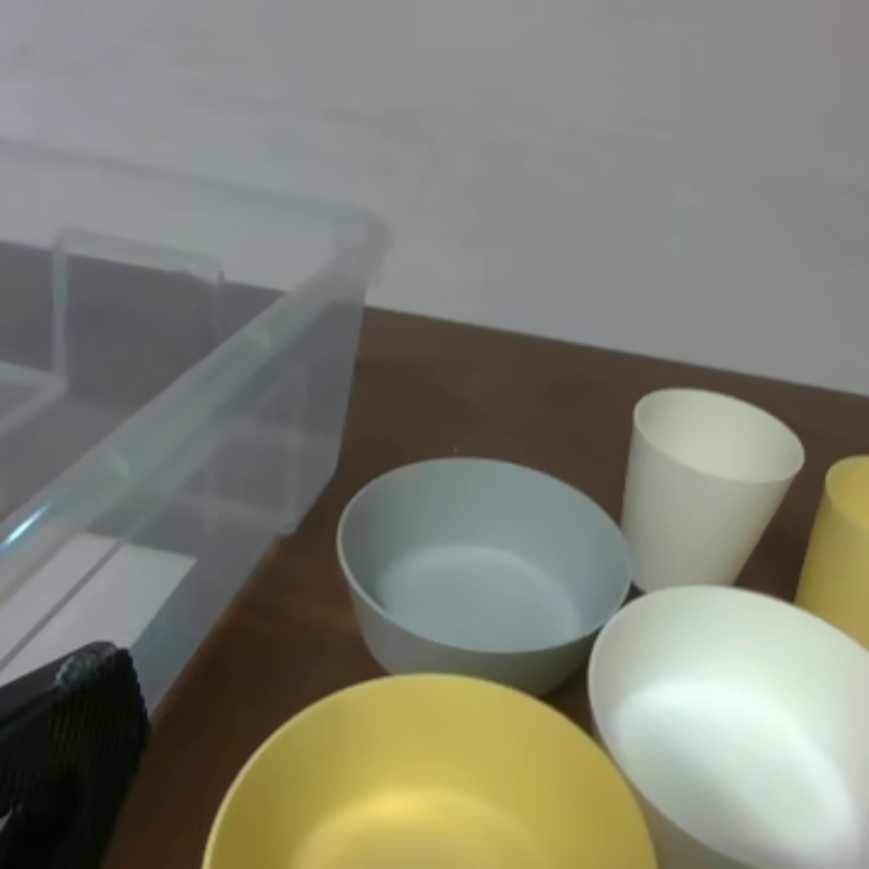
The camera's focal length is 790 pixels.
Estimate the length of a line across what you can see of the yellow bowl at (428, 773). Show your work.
Actual span ≈ 10.8 cm
Edges: (242, 771), (616, 771)
Span in the image = 616 - 242 = 374 px
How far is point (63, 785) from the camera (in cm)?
8.2
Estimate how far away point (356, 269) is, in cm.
33.3
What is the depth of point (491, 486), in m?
0.371
